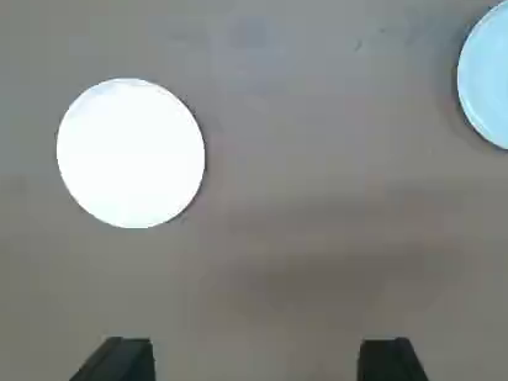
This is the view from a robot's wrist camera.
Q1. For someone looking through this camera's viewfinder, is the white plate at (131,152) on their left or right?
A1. left

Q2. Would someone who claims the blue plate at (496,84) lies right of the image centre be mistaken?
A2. no

